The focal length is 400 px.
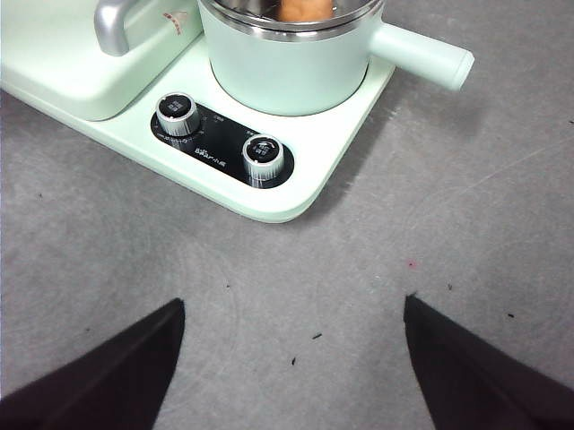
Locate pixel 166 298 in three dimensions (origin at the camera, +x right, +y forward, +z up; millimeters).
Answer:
(-107, 339, -71)

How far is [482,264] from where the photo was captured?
0.363 meters

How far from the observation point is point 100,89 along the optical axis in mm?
335

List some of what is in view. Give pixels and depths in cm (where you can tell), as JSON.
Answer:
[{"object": "potatoes", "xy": [300, 10]}, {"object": "steamer", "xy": [292, 67], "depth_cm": 31.5}]

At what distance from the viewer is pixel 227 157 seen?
0.340 meters

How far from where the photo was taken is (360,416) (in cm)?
30.2

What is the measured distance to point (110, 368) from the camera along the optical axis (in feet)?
0.270

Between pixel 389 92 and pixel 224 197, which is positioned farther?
pixel 389 92

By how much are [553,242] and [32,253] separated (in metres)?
0.468

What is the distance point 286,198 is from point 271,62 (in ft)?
0.348

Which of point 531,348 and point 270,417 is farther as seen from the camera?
point 531,348

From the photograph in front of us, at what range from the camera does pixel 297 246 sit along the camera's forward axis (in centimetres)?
36.5

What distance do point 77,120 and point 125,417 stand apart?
1.093ft

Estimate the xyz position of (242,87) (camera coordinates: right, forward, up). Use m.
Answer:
(-0.045, 0.351, 0.110)

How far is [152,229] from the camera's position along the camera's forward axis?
1.209ft

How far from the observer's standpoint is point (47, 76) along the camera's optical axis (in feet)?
1.102

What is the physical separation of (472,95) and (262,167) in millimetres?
282

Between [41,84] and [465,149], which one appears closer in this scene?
[41,84]
